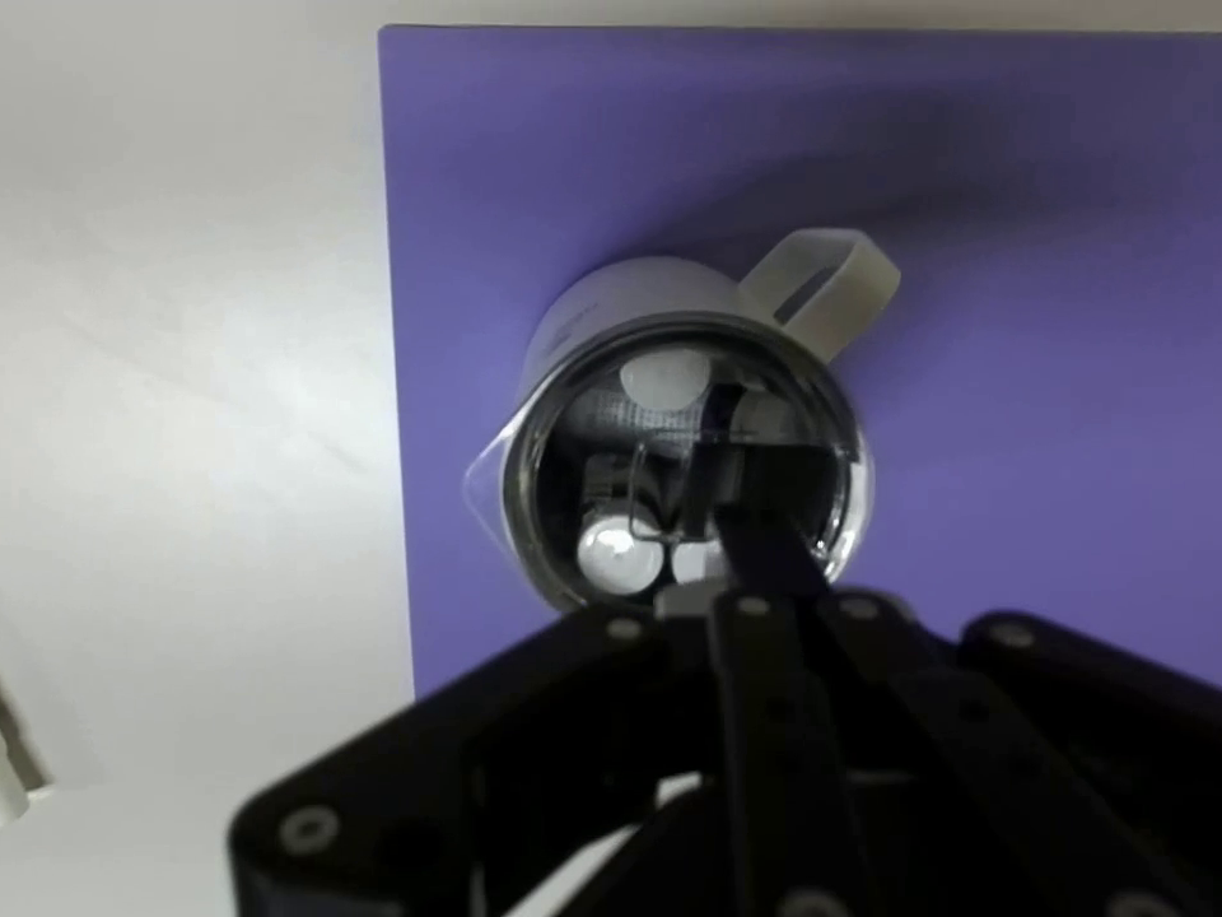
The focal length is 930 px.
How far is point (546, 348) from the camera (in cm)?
23.9
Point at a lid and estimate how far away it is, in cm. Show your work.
Position in the image: (663, 427)
Edges: (464, 495), (856, 425)
Size in the image = √((856 − 464)² + (495 − 425)²) = 398 px
Actual size ≈ 8.9 cm
Distance from the camera = focal length × actual size / size in the image = 930 × 8.9 / 398 = 20.8 cm
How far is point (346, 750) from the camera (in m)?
0.096
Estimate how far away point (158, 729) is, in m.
0.350
